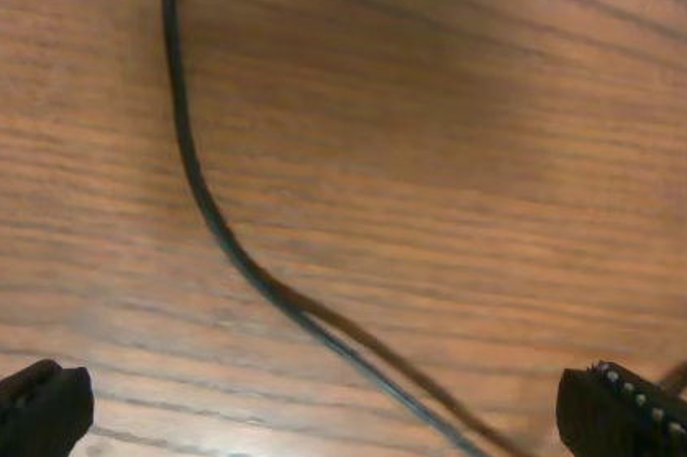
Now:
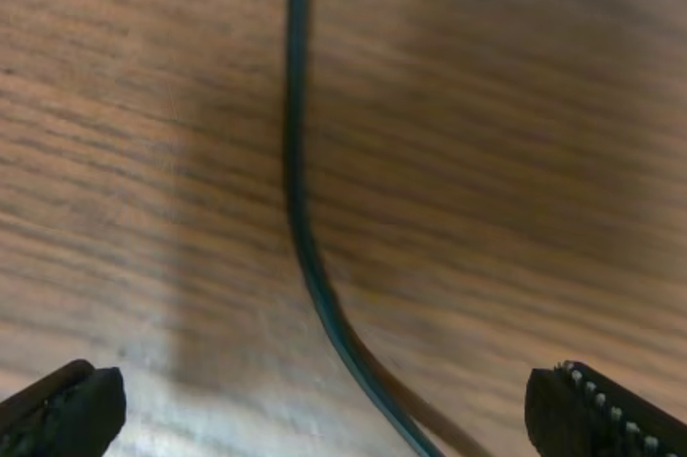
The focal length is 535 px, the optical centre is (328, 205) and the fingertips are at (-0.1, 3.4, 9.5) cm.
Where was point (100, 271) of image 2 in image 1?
[60, 241]
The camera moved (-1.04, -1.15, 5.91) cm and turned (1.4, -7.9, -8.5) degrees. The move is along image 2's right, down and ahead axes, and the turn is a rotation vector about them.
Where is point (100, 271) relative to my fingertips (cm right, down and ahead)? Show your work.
Same point in image 1: (60, 241)
Lens distortion: small
With the camera's turn undone = (60, 241) rotated by (-1.4, 7.9, 8.5) degrees = (143, 219)
Disparity in y = 219 − 271 = -52 px
Pixels from centre = 219 − 205 = 14 px
Depth = (focal length × move down − pixels from centre × move ahead) ÷ disparity = (535 × (-1.15) − 14 × 5.91) ÷ (-52) = (-615.25 − 82.74) ÷ (-52) = -697.99 ÷ (-52) = 13.4 cm
Right of the camera = (x − centre x) × depth ÷ focal length = (100 − 328) × 13.4 ÷ 535 = -5.7 cm
Down from the camera = (y − centre y) × depth ÷ focal length = (271 − 205) × 13.4 ÷ 535 = 1.7 cm
From the fingertips = (right, down, depth) − fingertips = (-5.7, 1.7, 13.4) − (-0.1, 3.4, 9.5) = (-5.6, -1.7, 3.9) cm
Would the fingertips close on that exact spot? no
